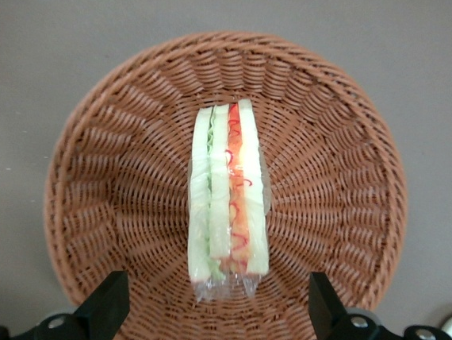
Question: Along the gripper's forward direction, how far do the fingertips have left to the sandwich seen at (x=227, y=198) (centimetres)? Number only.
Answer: 3.2

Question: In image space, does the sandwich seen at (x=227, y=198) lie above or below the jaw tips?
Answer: above

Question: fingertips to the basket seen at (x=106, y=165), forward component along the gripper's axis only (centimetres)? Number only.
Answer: 11.6

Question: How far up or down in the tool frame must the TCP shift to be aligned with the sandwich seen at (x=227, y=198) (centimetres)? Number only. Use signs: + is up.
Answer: 3.5

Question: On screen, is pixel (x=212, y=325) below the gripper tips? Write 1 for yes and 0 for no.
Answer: 1

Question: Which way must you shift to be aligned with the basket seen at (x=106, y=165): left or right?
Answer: left

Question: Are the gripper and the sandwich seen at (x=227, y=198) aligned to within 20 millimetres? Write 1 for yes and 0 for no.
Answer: 0

